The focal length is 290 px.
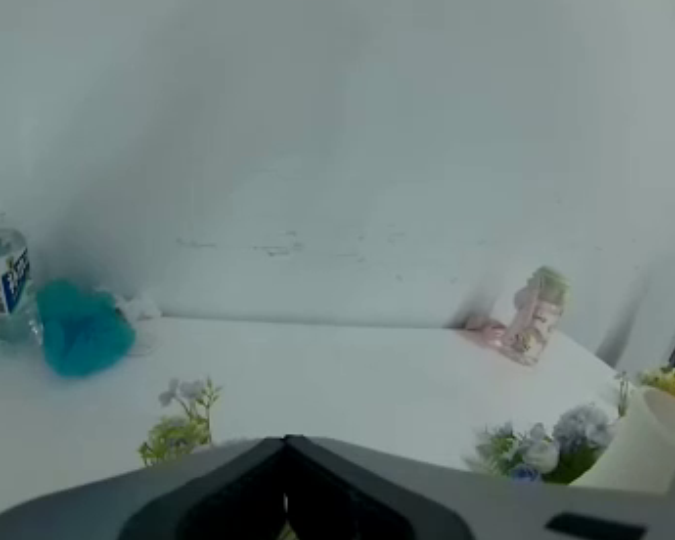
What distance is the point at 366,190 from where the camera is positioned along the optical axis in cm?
46.1

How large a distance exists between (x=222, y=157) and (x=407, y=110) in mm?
290

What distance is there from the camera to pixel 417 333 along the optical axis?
560 mm

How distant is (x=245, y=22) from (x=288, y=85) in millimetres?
106

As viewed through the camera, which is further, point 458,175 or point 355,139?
point 458,175

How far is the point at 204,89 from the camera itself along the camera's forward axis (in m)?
0.34

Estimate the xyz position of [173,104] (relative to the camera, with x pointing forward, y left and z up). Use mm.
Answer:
(328, 209, 227)

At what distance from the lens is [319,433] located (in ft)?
0.94

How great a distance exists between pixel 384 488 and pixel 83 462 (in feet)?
0.88

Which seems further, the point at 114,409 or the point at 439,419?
the point at 439,419

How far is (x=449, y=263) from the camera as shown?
564 mm

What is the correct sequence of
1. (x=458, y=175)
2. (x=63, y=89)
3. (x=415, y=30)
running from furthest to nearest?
1. (x=458, y=175)
2. (x=415, y=30)
3. (x=63, y=89)

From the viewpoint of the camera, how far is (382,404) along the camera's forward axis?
355 millimetres

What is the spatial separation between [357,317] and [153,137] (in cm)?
44.0

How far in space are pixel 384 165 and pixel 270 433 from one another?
403 millimetres

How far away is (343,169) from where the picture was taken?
0.44 metres

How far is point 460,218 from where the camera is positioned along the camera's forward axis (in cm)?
53.6

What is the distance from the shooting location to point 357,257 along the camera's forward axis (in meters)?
0.49

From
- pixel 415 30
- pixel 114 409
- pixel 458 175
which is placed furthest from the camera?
pixel 458 175

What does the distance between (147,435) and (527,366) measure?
63.0cm

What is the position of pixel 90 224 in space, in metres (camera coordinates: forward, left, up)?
(0.335, 0.352, 0.073)

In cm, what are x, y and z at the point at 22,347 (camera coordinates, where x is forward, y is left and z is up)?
(23.2, 38.4, -9.4)
